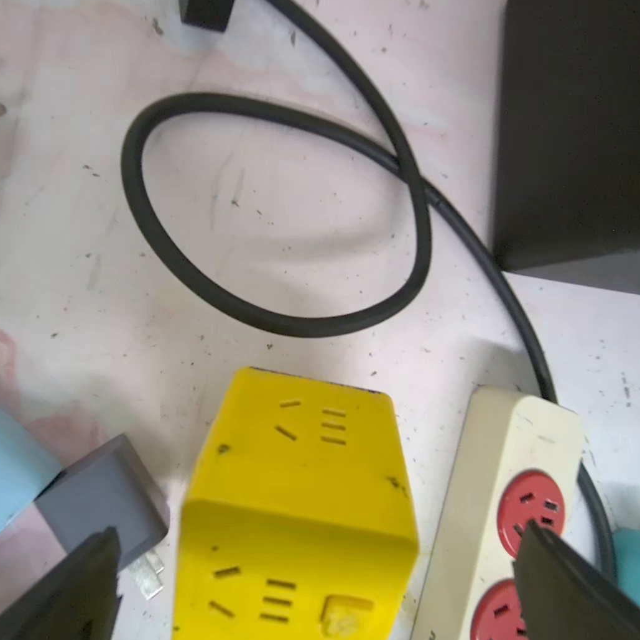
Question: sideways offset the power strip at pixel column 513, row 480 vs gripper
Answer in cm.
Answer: 8.5 cm right or so.

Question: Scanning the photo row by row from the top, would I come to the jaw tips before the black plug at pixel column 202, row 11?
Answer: No.

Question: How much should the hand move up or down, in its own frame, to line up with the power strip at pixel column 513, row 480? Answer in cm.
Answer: You'd move 5.5 cm down.

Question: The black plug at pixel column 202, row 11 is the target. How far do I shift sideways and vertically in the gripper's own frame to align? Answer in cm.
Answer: You'd move 4.5 cm left and 11.4 cm up.

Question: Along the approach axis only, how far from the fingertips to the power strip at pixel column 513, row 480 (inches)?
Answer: Still 2.8 in.

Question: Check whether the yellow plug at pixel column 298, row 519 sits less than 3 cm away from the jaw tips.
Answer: Yes.

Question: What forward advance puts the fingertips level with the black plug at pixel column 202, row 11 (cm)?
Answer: Looks like 12.8 cm.

